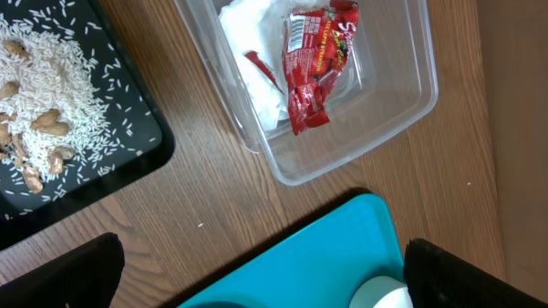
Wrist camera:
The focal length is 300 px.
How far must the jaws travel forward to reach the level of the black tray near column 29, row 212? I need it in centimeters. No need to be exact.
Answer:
about 15 cm
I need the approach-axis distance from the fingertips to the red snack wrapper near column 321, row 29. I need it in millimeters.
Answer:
about 216 mm
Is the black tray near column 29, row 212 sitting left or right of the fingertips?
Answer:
left
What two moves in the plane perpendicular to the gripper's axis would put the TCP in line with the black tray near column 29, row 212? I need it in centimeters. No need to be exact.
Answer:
left: 22 cm; down: 11 cm
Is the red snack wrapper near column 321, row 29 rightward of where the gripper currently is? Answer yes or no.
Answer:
yes
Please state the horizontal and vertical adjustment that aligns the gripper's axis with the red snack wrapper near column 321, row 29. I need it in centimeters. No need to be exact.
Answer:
right: 5 cm; up: 5 cm
